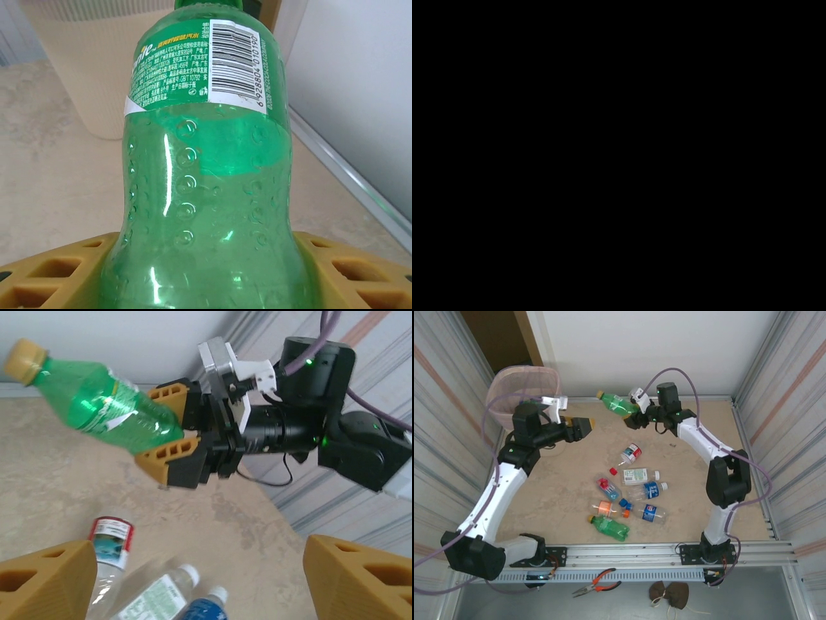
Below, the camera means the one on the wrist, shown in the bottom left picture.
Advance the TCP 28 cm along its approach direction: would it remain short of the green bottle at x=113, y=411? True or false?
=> False.
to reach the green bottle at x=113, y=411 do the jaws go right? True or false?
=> False.
